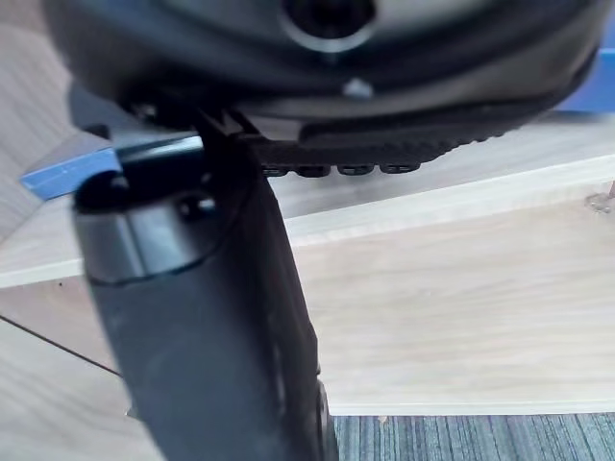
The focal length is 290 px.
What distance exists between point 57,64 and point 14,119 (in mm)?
129

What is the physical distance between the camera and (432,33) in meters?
0.044

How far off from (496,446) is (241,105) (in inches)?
21.19

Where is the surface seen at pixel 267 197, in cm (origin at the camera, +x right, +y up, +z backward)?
(-1.0, 0.9, -6.6)

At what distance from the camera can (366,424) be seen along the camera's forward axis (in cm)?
46.6

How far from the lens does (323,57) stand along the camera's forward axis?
46mm

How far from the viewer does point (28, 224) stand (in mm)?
352

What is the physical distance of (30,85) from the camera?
0.393m

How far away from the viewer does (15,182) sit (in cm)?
36.3

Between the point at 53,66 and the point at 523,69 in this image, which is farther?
the point at 53,66

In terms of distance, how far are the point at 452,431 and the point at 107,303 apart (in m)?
0.523

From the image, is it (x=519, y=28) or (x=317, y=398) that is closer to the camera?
(x=519, y=28)

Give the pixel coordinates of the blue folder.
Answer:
(65, 173)

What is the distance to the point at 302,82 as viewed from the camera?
4.8 cm

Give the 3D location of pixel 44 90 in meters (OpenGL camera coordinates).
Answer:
(-0.386, 0.209, -0.411)

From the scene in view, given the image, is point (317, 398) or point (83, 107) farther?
point (317, 398)

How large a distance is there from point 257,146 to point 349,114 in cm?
2.3

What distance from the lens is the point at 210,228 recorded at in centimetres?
4.8
